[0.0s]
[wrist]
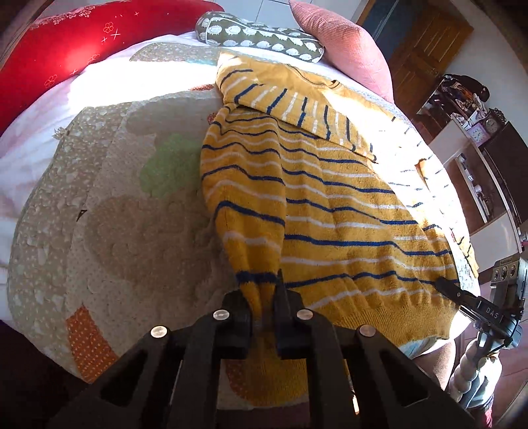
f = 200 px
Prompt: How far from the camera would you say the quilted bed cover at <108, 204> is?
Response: 145 mm

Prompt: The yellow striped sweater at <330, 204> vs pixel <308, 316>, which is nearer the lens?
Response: pixel <308, 316>

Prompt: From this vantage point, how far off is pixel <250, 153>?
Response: 197 mm

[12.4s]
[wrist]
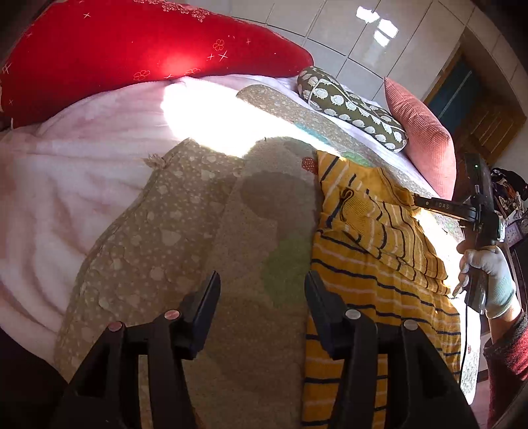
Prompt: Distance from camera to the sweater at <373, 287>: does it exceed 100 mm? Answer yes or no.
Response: yes

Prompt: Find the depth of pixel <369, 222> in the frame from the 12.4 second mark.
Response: 247 mm

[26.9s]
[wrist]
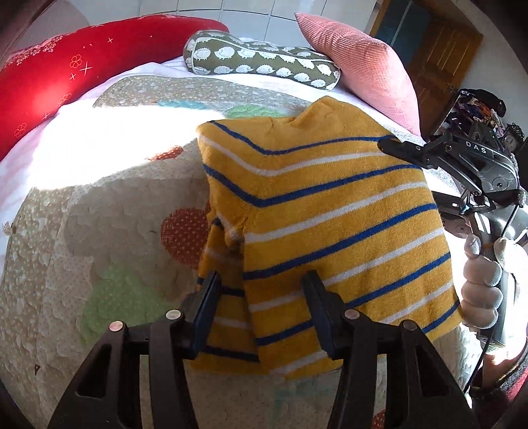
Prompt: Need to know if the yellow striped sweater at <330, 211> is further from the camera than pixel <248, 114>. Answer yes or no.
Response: no

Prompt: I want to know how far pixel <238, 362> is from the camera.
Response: 110 mm

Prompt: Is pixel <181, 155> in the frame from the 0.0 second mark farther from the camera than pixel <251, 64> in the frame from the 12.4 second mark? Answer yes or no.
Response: no

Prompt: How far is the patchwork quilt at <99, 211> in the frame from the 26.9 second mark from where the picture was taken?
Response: 148 mm

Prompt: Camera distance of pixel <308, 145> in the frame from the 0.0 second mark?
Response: 247 mm

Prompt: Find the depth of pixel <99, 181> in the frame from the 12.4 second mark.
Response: 173 mm

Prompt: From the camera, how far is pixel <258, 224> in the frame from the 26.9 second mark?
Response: 133 mm

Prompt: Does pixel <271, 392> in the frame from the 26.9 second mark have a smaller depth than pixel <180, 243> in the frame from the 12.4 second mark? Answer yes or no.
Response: yes

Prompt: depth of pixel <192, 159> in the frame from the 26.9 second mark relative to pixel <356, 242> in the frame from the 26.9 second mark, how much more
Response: 81 mm

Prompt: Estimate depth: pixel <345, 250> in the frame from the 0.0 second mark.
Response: 181 mm

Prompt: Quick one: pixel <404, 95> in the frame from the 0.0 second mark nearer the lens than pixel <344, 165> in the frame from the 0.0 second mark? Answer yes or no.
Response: no

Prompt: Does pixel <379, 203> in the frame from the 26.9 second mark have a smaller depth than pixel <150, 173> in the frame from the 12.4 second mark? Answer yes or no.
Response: yes

